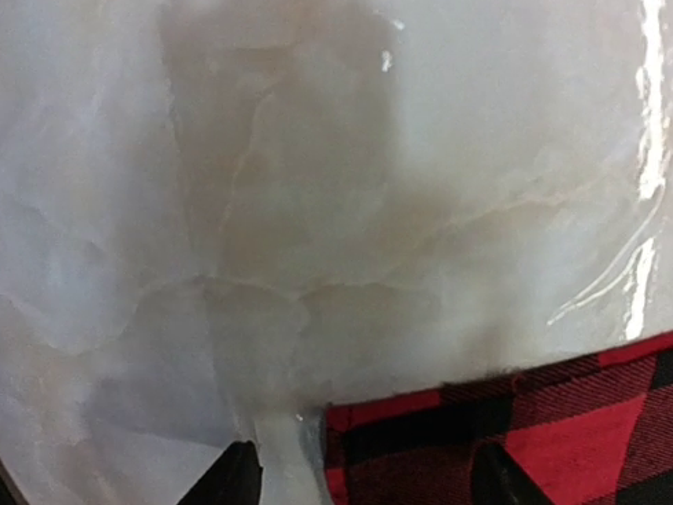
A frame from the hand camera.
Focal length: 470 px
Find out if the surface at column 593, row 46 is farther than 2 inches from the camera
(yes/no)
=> yes
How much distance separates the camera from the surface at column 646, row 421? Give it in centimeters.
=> around 10.0 centimeters
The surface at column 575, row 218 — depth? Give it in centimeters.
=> around 8.4 centimeters
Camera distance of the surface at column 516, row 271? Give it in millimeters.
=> around 88 millimeters
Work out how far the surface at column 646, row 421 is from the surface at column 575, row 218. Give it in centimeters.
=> around 6.4 centimeters
